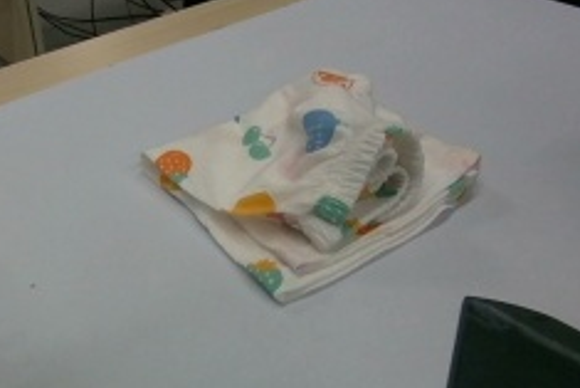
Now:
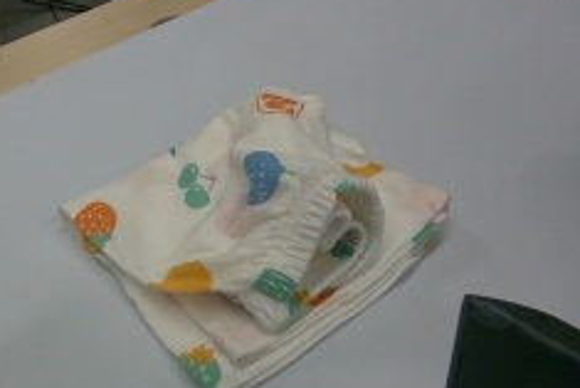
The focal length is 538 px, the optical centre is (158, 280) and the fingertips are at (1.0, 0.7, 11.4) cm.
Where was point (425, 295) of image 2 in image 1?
[458, 236]
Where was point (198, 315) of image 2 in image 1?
[261, 238]
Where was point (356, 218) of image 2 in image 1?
[400, 164]
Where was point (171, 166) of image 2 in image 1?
[236, 130]
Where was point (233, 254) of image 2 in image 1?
[294, 185]
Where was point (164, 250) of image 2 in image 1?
[232, 188]
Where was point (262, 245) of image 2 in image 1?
[320, 178]
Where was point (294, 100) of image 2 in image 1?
[346, 77]
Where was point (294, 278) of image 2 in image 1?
[348, 203]
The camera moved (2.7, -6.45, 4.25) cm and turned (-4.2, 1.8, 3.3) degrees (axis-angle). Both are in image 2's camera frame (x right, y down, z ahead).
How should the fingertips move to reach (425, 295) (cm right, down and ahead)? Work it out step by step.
In image 1: (458, 236)
Lens distortion: small
With the camera's turn undone = (458, 236) rotated by (4.2, -1.8, -3.3) degrees = (435, 180)
Disparity in y = 180 − 295 = -115 px
Pixels from centre = 180 − 280 = -100 px
Depth = (focal length × move down − pixels from centre × move ahead) / disparity = (538 × (-6.45) − (-100) × 4.25) / (-115) = (-3470.1 − (-425)) / (-115) = -3045.1 / (-115) = 26.5 cm
Right of the camera = (x − centre x) × depth / focal length = (425 − 158) × 26.5 / 538 = 13.2 cm
Down from the camera = (y − centre y) × depth / focal length = (295 − 280) × 26.5 / 538 = 0.7 cm
Offset = (right, down, depth) − fingertips = (13.2, 0.7, 26.5) − (1.0, 0.7, 11.4) = (12.2, 0.0, 15.1) cm
Is that point where the fingertips would close? no
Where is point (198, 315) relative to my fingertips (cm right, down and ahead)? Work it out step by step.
In image 1: (261, 238)
Lens distortion: small
With the camera's turn undone = (261, 238) rotated by (4.2, -1.8, -3.3) degrees = (241, 193)
Disparity in y = 193 − 315 = -122 px
Pixels from centre = 193 − 280 = -87 px
Depth = (focal length × move down − pixels from centre × move ahead) / disparity = (538 × (-6.45) − (-87) × 4.25) / (-122) = (-3470.1 − (-369.75)) / (-122) = -3100.35 / (-122) = 25.4 cm
Right of the camera = (x − centre x) × depth / focal length = (198 − 158) × 25.4 / 538 = 1.9 cm
Down from the camera = (y − centre y) × depth / focal length = (315 − 280) × 25.4 / 538 = 1.7 cm
Offset = (right, down, depth) − fingertips = (1.9, 1.7, 25.4) − (1.0, 0.7, 11.4) = (0.9, 1.0, 14.0) cm
Is that point where the fingertips would close? no
